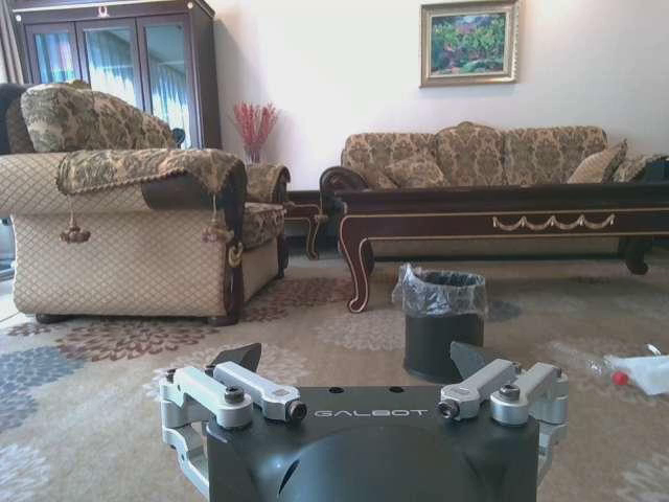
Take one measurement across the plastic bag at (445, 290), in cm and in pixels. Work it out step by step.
Real size: about 26.0 cm
Opposite edges: (393, 290), (485, 290)
Size in pixels = 485 - 393 = 92 px
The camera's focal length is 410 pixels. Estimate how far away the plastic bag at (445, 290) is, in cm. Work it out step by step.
Depth = focal length * real size / size in pixels = 410 * 26.0 / 92 = 115.9 cm
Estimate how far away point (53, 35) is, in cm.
336.2
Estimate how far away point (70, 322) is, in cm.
168.6
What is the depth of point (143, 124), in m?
2.082
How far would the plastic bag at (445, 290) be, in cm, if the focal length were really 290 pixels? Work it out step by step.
Depth = focal length * real size / size in pixels = 290 * 26.0 / 92 = 82.0 cm
